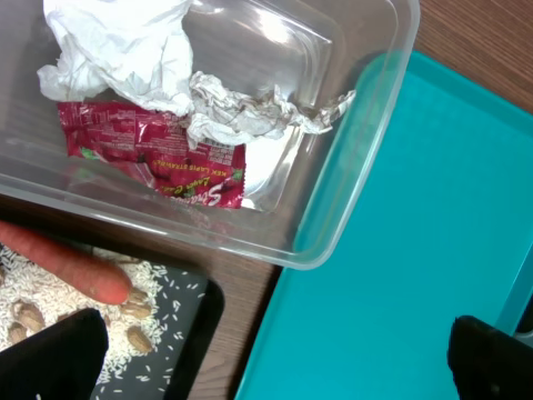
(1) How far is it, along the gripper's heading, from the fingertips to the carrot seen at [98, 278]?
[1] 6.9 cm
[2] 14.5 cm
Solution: 2
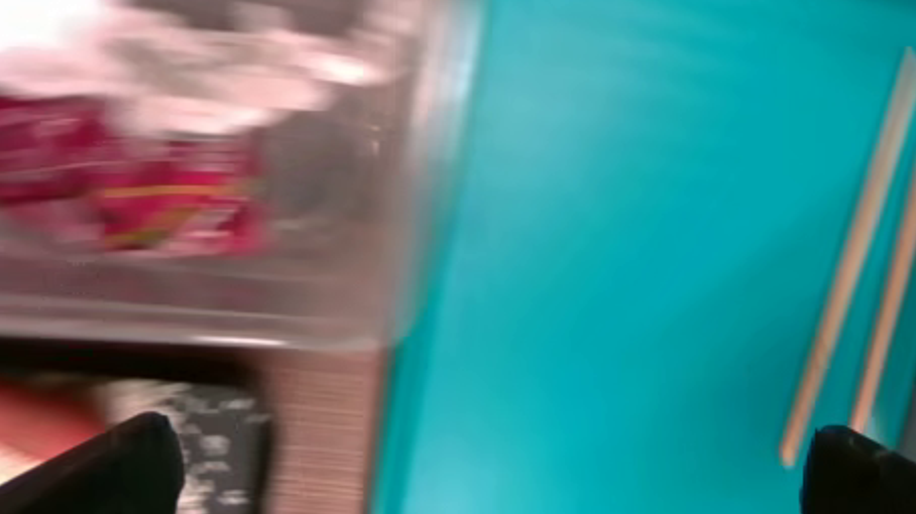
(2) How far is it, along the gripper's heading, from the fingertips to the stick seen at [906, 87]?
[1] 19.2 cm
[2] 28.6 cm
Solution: 2
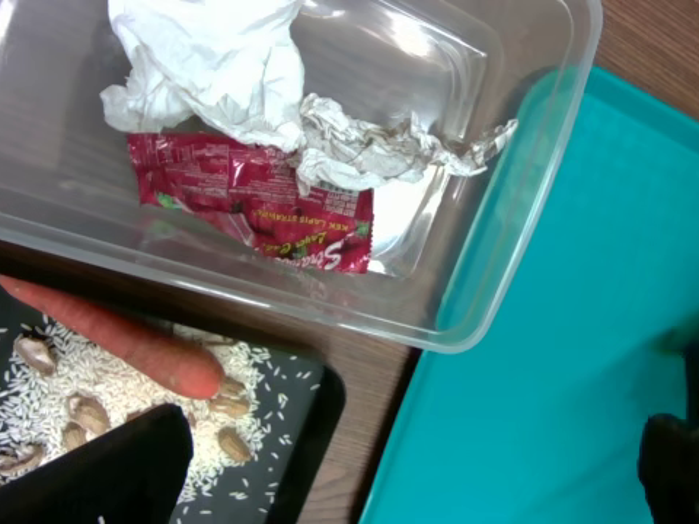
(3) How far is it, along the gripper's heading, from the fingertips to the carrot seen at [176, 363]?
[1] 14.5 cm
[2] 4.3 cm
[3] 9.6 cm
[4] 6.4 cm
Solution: 1
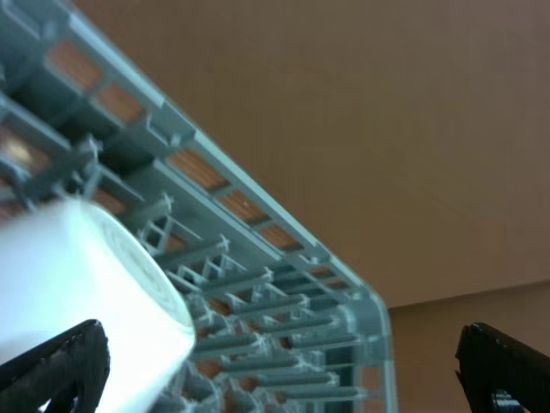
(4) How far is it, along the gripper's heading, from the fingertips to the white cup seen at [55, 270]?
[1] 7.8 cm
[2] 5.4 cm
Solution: 2
